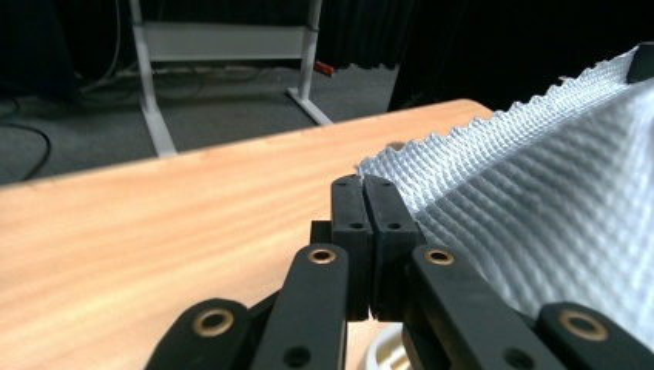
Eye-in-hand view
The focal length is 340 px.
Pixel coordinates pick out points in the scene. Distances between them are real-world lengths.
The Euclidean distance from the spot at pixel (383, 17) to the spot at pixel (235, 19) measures 1.01 m.
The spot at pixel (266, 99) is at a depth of 1.77 m.
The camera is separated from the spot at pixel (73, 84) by 1.14 m.
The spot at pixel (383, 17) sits 2.22 m from the camera.
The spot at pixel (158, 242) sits 0.25 m from the camera.
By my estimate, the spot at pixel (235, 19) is 1.76 m from the camera.
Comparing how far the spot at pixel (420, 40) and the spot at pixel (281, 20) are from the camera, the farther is the spot at pixel (281, 20).
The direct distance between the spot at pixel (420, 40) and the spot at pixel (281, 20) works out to 0.91 m.
